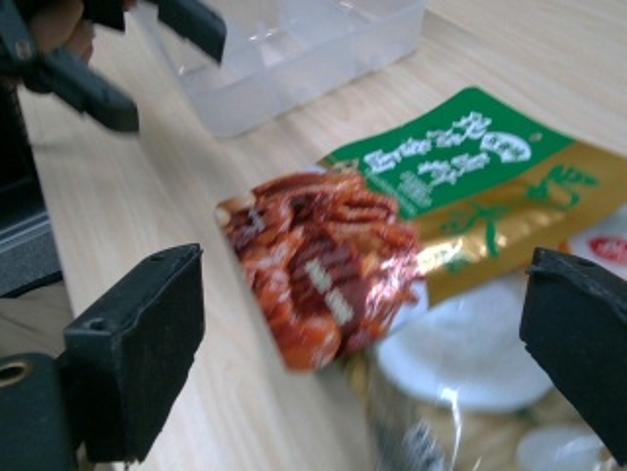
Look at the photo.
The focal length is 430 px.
Q1. How far away does the red packet located at (x=328, y=260) sit from the point where this was shot?
A: 68in B: 35in C: 18in D: 9in
A1. D

Q2. How far away does the point at (x=259, y=77) sit from the point where this was shot?
A: 4in B: 7in C: 12in D: 2in
A2. C

Q3. Is the point at (x=304, y=24) in excess of 12in from the lens?
A: Yes B: No
A3. A

Q4. Please report the distance between the lens and the point at (x=132, y=44).
A: 32in B: 19in
A4. B

Q5. Could you estimate how far the point at (x=132, y=422) is from the camera?
A: 3in B: 1in
A5. A

Q6. At what distance from the camera does the point at (x=533, y=197) appear?
A: 10in B: 17in C: 6in D: 28in
A6. A

Q7. Quick one: how much further out is the point at (x=30, y=248) than the point at (x=445, y=415)?
A: 64in B: 102in C: 40in
A7. C

